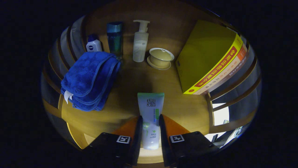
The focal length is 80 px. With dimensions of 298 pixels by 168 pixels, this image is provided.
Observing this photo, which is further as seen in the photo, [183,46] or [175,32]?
[183,46]

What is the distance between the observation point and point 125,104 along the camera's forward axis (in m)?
0.229

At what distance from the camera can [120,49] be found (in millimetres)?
247

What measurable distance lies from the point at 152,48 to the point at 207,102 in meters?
0.367

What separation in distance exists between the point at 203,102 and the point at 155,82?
0.812 feet

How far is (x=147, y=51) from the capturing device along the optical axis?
31.3 centimetres

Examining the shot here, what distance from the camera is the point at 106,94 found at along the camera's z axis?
0.209 m

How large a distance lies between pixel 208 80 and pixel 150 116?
0.218 meters

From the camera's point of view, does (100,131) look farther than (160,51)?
No

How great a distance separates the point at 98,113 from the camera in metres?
0.187

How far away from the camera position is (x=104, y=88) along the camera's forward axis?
0.557ft

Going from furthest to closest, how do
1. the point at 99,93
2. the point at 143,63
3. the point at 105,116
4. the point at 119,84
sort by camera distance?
the point at 143,63 → the point at 119,84 → the point at 105,116 → the point at 99,93

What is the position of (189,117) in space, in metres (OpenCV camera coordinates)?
(0.145, 0.130, 0.241)

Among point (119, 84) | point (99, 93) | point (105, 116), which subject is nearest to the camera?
point (99, 93)

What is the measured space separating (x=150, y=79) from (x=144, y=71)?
0.173 feet

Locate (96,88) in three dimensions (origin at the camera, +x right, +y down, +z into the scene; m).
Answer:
(-0.133, 0.003, 0.153)

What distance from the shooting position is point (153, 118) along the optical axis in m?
0.118

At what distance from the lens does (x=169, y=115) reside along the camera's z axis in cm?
23.6

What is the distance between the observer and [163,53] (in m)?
0.280

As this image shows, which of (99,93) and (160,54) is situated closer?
(99,93)

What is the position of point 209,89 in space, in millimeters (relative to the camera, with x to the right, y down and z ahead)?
(242, 14, 250)

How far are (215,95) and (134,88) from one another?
13.40 inches

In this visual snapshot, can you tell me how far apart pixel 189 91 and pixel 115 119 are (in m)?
0.289
